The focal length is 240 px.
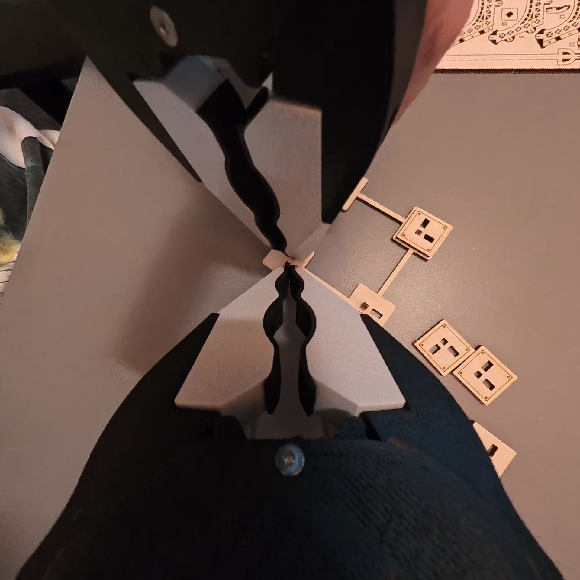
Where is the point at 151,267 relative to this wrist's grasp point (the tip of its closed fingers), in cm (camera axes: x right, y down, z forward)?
(-9.8, -0.1, 2.1)

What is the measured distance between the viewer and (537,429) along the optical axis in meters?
0.125

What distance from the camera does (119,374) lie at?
16.4 cm

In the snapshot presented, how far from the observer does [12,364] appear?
0.177 m

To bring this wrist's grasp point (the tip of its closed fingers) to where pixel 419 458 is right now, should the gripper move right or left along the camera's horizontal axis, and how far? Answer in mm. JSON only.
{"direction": "right", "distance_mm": 26}

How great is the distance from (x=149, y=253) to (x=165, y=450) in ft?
0.508

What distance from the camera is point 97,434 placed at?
15.9 cm

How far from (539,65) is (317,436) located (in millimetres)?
268

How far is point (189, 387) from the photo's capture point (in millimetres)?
68

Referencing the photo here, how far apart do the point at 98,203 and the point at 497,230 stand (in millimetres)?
277

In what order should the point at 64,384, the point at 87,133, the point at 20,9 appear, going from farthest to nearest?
the point at 20,9, the point at 87,133, the point at 64,384

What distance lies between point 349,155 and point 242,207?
0.195ft

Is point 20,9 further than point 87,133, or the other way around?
point 20,9

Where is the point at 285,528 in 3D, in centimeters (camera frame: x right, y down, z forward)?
(-0.1, 4.0, 4.1)

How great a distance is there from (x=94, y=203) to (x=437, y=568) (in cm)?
25.7

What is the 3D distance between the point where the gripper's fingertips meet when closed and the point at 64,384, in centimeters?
17.6

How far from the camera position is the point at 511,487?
0.123 meters

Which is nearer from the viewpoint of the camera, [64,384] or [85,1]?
[85,1]

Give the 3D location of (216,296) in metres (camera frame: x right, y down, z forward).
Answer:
(-0.049, 0.005, 0.163)

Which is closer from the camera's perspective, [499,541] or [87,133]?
[499,541]

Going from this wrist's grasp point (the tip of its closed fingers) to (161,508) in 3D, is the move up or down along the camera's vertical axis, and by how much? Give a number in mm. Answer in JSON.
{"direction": "down", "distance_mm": 53}

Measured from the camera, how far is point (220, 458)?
0.050 metres

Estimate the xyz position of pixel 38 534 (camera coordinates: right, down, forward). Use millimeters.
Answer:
(-158, 154, 153)

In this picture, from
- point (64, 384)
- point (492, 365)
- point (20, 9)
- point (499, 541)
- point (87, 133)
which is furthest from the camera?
point (20, 9)

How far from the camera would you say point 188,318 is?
163 millimetres

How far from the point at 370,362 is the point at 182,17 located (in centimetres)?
9.2

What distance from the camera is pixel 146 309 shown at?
0.169m
